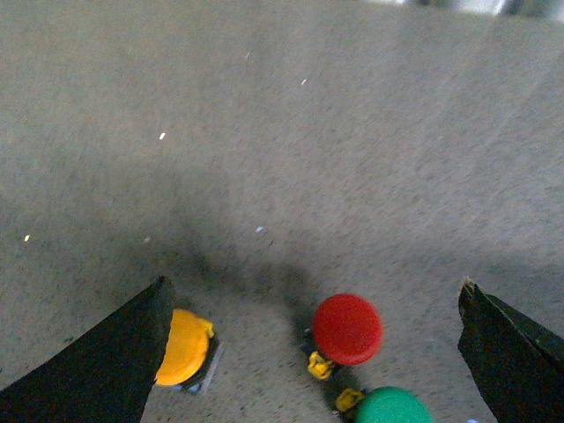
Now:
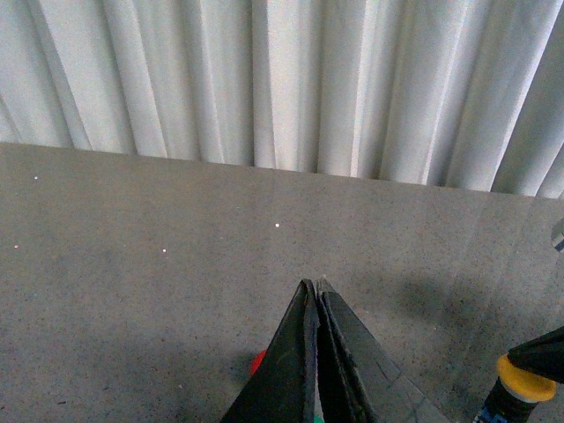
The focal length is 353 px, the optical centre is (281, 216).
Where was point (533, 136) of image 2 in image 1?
out of view
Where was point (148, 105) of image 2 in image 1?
out of view
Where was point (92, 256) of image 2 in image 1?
[60, 142]
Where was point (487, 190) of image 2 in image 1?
out of view
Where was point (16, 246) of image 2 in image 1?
out of view
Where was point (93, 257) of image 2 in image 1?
[63, 145]
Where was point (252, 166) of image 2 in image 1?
out of view
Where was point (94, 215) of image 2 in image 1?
[52, 80]
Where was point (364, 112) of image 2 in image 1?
out of view
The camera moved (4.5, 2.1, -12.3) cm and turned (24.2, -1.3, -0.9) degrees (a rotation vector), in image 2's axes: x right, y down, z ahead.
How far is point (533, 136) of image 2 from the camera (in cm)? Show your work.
Same point in image 1: out of view, so can't triangulate
Depth by eye: about 62.2 cm
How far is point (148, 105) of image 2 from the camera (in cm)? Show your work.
Same point in image 1: out of view, so can't triangulate
Depth by eye: about 70.7 cm
